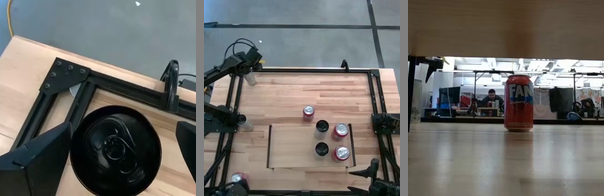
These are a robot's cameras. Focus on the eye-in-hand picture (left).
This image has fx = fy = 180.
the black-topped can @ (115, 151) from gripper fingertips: 15 millimeters
